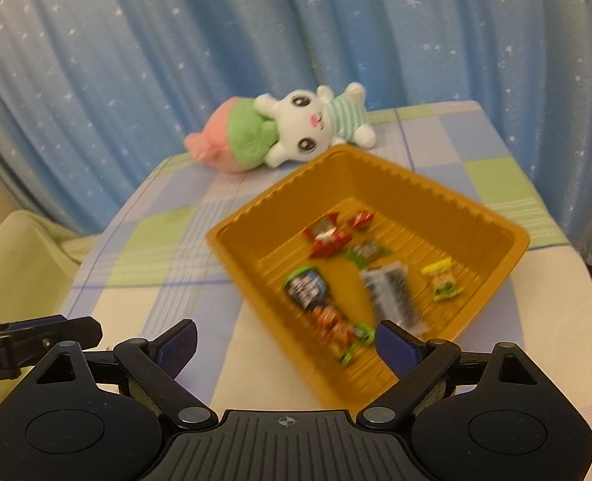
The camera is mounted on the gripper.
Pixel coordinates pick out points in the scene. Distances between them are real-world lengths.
Say how far the spot at pixel (416,319) is from the spot at pixel (162,244).
Answer: 41.7 centimeters
Is the spot at pixel (398,46) or the spot at pixel (416,319) the nearer one?
Answer: The spot at pixel (416,319)
Can you tell me whether the spot at pixel (270,245) or the spot at pixel (226,402) is closer to the camera?
Answer: The spot at pixel (226,402)
Please determine how far apart the spot at pixel (270,245) and the spot at pixel (398,46) are.
Answer: 50.1 centimeters
Say the depth of the spot at pixel (162,244).
Answer: 50.0 centimeters
